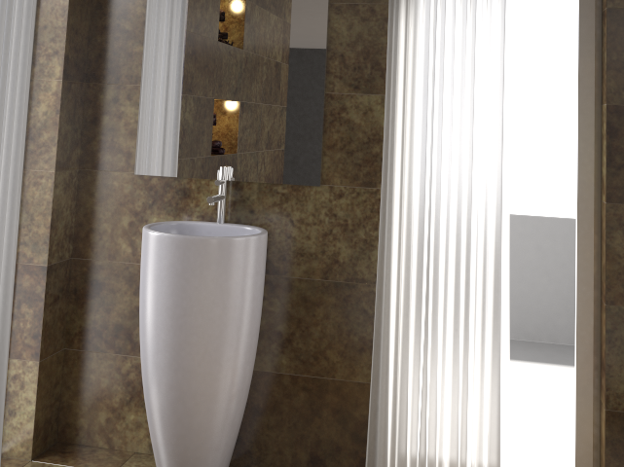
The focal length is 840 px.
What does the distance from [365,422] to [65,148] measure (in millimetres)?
1553

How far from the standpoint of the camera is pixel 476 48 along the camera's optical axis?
3140mm

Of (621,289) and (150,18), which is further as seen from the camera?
(150,18)

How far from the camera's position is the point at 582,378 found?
10.9 ft

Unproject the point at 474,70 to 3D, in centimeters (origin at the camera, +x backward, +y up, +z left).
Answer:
(-313, 60, -61)

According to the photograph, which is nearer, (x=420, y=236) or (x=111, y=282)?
(x=420, y=236)

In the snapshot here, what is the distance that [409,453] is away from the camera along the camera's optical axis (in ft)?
10.9

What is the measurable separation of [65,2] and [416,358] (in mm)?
1908

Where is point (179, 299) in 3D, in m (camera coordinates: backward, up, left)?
(-3.01, -0.21, 0.45)

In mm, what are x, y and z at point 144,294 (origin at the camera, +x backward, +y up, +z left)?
(-3108, -204, 591)

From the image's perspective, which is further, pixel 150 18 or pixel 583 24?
pixel 150 18

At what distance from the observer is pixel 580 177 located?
3.23 m

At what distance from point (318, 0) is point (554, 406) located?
2.45 meters

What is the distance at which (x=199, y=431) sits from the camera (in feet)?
10.3

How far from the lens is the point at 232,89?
334 cm

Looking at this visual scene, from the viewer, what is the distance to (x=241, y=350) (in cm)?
313

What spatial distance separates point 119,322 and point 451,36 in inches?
68.4

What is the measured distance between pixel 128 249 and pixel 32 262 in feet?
1.20

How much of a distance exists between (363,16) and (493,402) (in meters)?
1.48

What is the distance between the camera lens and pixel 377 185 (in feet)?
10.8

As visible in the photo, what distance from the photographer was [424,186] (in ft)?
10.5
